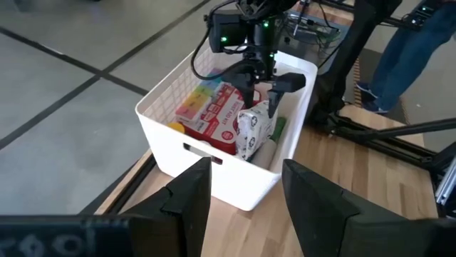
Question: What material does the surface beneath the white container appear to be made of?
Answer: The surface appears to be made of light-coloured wood.

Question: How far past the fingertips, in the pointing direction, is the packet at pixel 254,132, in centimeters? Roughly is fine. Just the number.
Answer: 39

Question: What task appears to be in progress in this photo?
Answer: Packing or unpacking a bin

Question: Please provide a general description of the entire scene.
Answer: A white open container holding a red box, a patterned white packet and other items rests on a light wooden surface, with a black robotic gripper positioned over it. Dark gripper fingers extend into view from the bottom edge of the image. A grey tiled floor is visible in the background, along with black metal equipment and part of a person wearing blue trousers.

